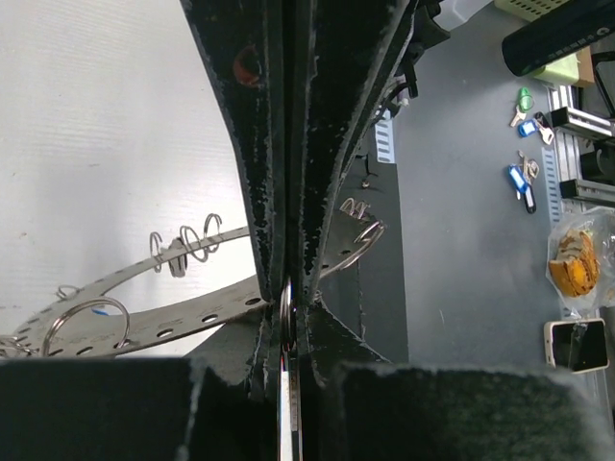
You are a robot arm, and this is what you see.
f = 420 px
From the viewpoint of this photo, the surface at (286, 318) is 4.0 inches away.
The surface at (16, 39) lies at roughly 12.1 inches from the camera.
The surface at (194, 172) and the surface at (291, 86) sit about 12.5 inches from each other.
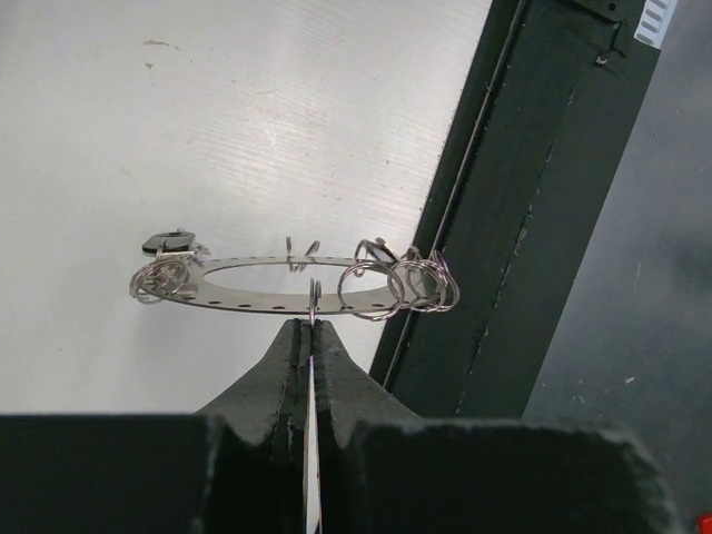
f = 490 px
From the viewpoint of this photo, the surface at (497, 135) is 16.2 inches away.
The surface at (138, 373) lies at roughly 14.2 inches from the camera.
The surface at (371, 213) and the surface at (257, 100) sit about 4.8 inches from each other.
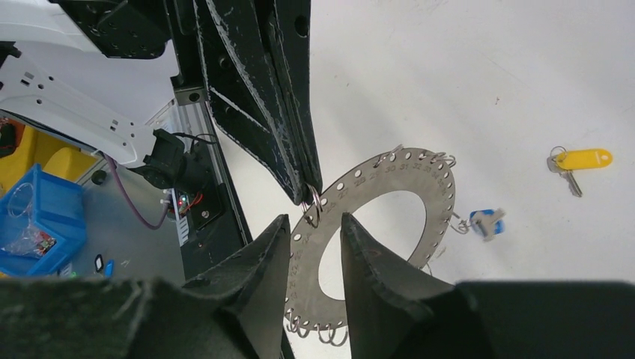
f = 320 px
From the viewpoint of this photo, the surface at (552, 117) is 15.1 inches away.
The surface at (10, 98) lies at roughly 14.7 inches from the camera.
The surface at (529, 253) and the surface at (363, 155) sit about 9.7 inches from each other.
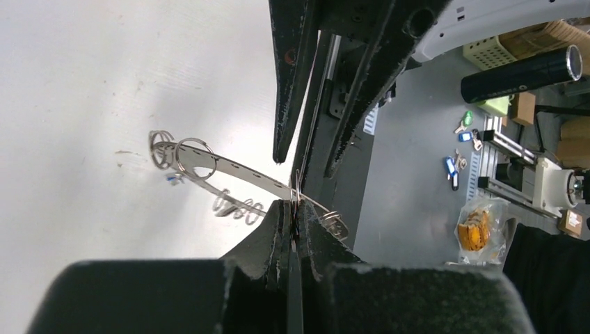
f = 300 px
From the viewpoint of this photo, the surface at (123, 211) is 14.3 inches away.
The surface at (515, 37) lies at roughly 24.9 inches from the camera.
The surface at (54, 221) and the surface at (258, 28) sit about 14.5 inches from each other.
